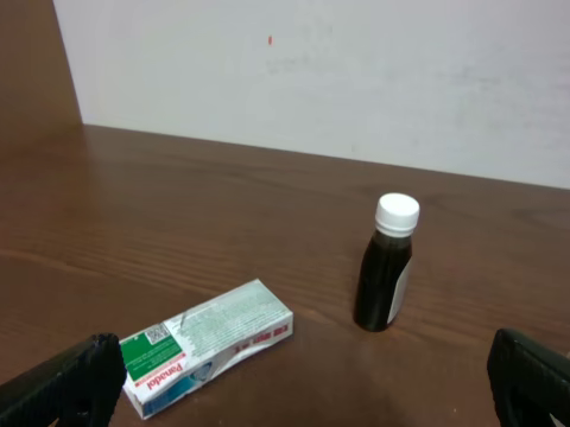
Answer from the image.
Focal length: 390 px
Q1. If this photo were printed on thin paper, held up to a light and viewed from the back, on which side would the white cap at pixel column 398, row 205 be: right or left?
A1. Left.

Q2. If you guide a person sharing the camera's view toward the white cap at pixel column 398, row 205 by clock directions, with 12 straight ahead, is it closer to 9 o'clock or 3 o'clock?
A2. 3 o'clock.

